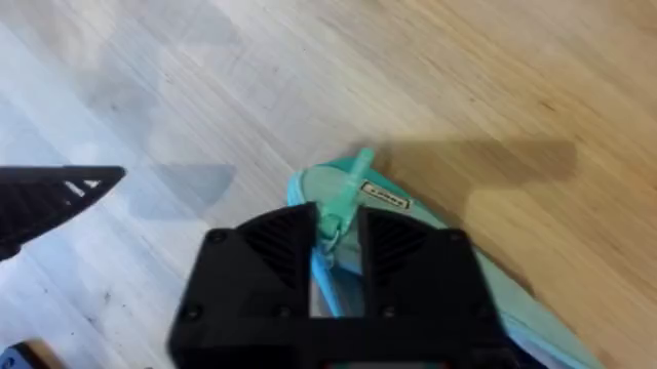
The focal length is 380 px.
- Tell me if the point at (571, 235) is nearer to the camera than 10 cm. True or false?
= False.
- Tell me if the point at (580, 311) is nearer to the camera than 40 cm. True or false?
= True.
- Tell me if the point at (162, 113) is nearer to the camera than 17 cm. True or false?
= False.
- Tell me if the point at (322, 128) is nearer to the camera than 10 cm. True or false?
= False.
- Tell me if the point at (327, 117) is nearer to the camera than 60 cm. True or false?
= True.
- Tell me if the point at (352, 118) is nearer to the camera than 40 cm. True or false?
= True.
